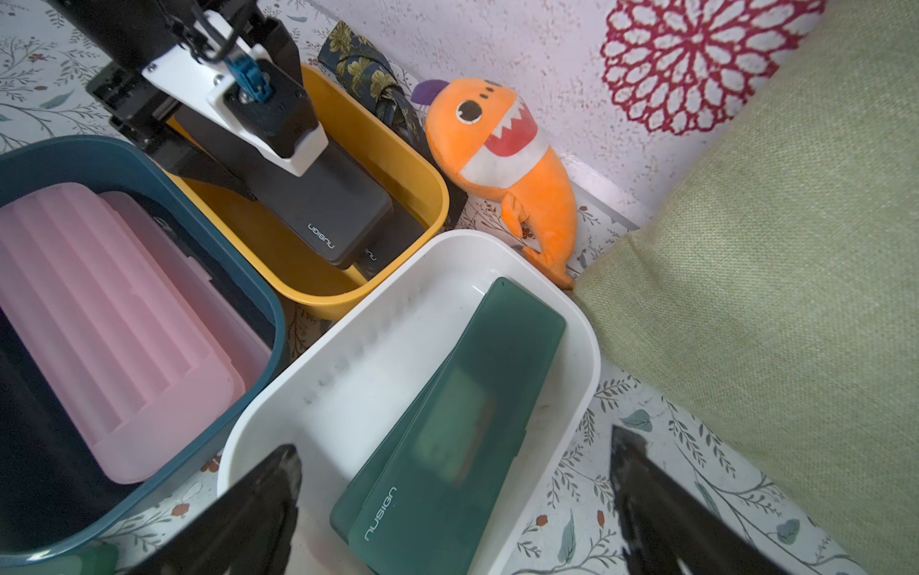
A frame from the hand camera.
Is the smooth pink case at (238,339) within the 0.086 meters mark from the gripper's fingertips when measured in a straight line?
A. No B. Yes
A.

Which side should the ribbed pink case at (108,317) be moved toward, right or left in this photo, to come in line with the gripper?
A. left B. right
B.

